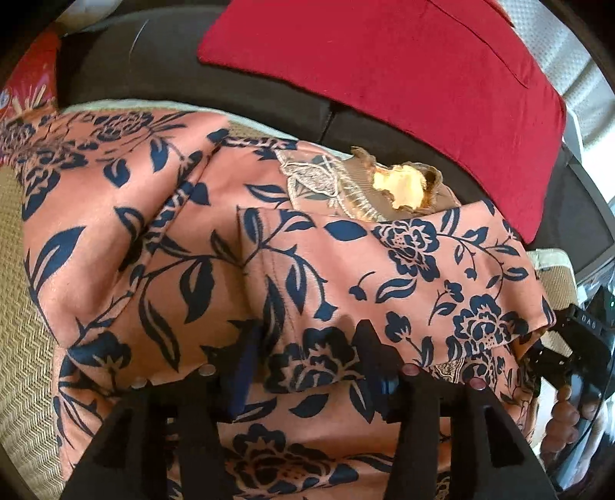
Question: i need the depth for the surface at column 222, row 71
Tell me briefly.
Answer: Estimated at 23.4 cm.

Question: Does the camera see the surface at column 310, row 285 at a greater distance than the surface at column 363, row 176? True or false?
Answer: False

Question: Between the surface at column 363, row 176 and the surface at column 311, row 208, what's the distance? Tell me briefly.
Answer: About 8.2 cm.

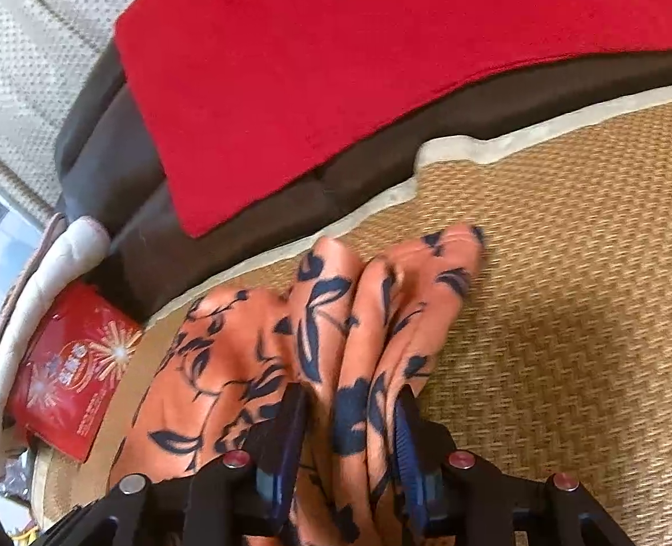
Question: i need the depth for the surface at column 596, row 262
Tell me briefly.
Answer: Estimated at 16.4 cm.

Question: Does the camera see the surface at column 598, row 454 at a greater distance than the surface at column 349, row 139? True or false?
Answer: False

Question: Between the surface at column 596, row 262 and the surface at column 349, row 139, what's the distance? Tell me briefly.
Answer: About 30.4 cm.

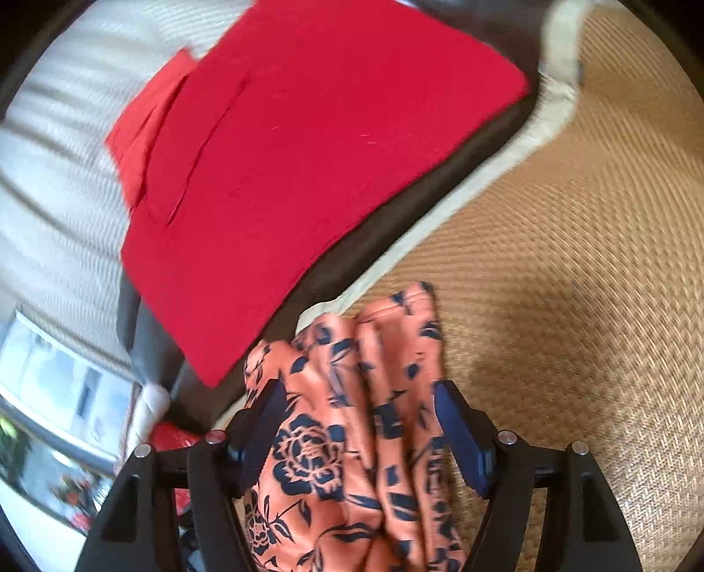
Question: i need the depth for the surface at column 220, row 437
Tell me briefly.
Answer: Estimated at 7.1 cm.

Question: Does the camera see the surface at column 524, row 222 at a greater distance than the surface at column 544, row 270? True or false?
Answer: True

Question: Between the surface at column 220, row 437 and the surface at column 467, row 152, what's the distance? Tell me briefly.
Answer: About 41.2 cm.

